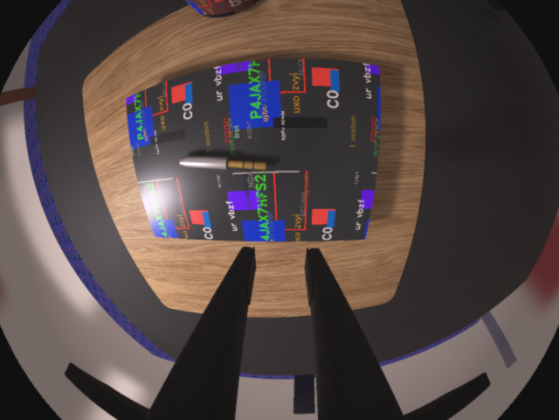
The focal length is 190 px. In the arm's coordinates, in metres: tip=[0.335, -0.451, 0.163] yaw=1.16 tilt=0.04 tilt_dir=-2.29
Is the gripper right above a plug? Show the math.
Plug: at (220, 163)
Where the gripper would land: (285, 199)
Offset right in the image ~ -0.048 m
Offset up in the image ~ 0.032 m
Image right, in the arm's axes = (cos(yaw), sin(yaw)) = (cos(1.16), sin(1.16)) = (0.399, 0.917)
Image up, in the arm's axes = (-sin(yaw), cos(yaw)) = (-0.917, 0.399)
Move = offset right * image right + offset up * image up = -0.048 * (0.399, 0.917) + 0.032 * (-0.917, 0.399) = (-0.048, -0.031) m
New position = tip + move = (0.335, -0.451) + (-0.048, -0.031) = (0.287, -0.482) m
Length of the move = sqrt((-0.048)**2 + (-0.031)**2) = 0.057 m
Lined up (within 0.02 m)? 0.057 >= 0.02, so no
